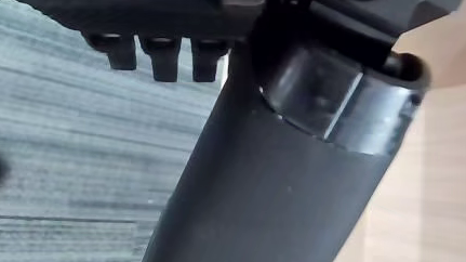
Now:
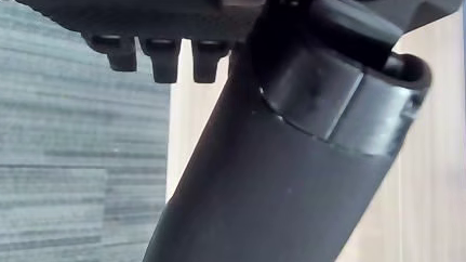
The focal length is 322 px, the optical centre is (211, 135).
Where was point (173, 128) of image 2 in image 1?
hidden
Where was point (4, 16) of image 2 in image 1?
[43, 40]
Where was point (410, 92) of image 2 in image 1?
on the gripper
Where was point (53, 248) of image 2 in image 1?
out of view
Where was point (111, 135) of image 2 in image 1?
[146, 184]
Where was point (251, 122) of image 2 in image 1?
on the gripper
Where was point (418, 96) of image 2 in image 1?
on the gripper
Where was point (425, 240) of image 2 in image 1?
out of view
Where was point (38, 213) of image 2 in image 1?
out of view
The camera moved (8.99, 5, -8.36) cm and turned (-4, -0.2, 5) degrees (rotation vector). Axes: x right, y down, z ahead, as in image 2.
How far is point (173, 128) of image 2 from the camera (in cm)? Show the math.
In image 1: hidden, so can't triangulate
Depth by eye ≈ 64.8 cm
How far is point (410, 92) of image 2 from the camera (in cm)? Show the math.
In image 1: it moves with the camera, so can't triangulate
Depth by eye ≈ 4.5 cm
